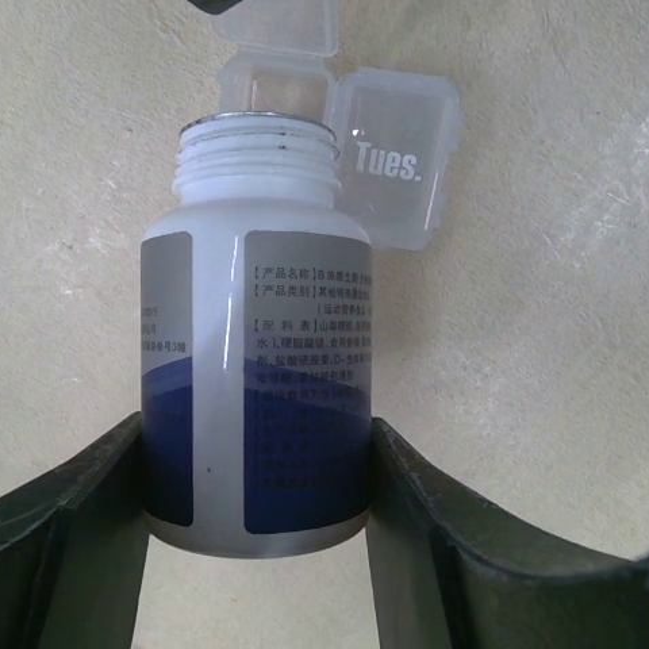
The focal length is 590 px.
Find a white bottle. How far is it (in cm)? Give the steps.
Pixel: (256, 257)
Edges: (256, 112), (256, 557)
Size in the image = 557 - 112 = 445 px
Actual size ≈ 8.8 cm
Distance from the camera = focal length * actual size / size in the image = 590 * 8.8 / 445 = 11.7 cm
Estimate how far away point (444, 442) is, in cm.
18.7
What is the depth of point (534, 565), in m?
0.06
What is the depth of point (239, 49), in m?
0.16
